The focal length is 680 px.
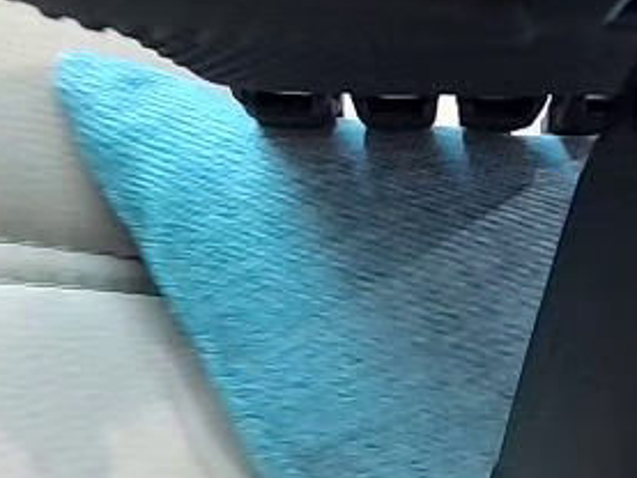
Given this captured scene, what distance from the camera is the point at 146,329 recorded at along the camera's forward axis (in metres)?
0.151

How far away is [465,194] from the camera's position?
0.124 m

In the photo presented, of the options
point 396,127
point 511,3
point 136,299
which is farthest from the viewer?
point 136,299

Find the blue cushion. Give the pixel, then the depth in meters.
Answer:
(318, 304), 0.133 meters

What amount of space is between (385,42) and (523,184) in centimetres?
6.8

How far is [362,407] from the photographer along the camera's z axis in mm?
129

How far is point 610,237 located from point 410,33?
26 millimetres

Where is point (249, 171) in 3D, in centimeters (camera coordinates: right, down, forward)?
(-1.3, -1.3, 13.8)

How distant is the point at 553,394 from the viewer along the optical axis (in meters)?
0.065

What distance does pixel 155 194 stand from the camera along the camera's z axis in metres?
0.143

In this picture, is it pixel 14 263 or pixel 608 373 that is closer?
pixel 608 373

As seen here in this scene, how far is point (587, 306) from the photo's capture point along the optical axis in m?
0.060

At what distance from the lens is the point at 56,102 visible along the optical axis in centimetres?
15.1

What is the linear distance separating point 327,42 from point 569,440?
0.045 meters

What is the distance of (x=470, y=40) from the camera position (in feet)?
0.204

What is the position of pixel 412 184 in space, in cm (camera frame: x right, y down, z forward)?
(1.7, -1.0, 12.7)

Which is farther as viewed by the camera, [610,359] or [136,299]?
[136,299]

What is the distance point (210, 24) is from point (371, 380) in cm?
8.0
